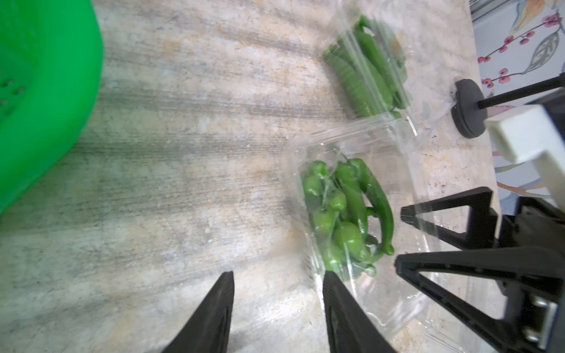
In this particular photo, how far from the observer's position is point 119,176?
150 millimetres

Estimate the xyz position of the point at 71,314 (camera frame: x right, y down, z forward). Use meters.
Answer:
(-0.139, 0.089, 0.132)

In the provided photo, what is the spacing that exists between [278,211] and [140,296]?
128 mm

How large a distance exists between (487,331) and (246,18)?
11.83 inches

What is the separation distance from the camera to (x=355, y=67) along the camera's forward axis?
222 millimetres

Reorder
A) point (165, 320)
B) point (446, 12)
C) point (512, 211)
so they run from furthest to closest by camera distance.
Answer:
point (512, 211)
point (446, 12)
point (165, 320)

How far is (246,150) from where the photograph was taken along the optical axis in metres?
0.195

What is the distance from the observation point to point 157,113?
16.5 cm

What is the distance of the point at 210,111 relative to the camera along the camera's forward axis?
0.183 metres

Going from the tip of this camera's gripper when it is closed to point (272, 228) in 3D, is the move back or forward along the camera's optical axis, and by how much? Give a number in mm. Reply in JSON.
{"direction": "forward", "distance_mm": 104}

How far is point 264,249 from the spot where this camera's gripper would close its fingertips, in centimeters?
10.1

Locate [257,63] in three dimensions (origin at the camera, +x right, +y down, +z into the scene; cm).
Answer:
(-2.3, -10.7, 20.9)

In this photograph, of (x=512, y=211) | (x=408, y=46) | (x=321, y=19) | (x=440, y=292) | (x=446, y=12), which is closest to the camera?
(x=440, y=292)

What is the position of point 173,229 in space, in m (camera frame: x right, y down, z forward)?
(-0.087, 0.044, 0.162)

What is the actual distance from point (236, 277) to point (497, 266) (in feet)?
0.595

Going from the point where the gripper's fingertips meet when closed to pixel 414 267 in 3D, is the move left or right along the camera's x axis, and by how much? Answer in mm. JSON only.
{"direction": "right", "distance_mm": 98}

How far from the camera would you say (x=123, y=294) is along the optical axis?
0.475 ft

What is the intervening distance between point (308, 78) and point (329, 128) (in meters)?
0.060

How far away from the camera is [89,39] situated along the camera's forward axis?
0.243 ft

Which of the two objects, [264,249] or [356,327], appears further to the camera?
[264,249]

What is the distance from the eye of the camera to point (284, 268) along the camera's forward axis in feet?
0.659

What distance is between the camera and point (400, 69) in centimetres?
24.7

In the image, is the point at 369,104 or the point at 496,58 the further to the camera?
the point at 496,58

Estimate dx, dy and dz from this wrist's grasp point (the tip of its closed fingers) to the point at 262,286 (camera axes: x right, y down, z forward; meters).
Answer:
(-0.017, 0.051, 0.094)

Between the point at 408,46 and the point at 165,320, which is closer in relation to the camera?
the point at 165,320

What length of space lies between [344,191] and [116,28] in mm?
229
